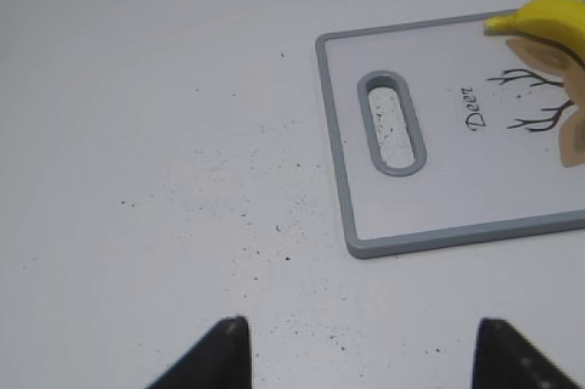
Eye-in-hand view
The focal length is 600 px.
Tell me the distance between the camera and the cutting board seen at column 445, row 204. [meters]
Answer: About 0.403 m from the camera.
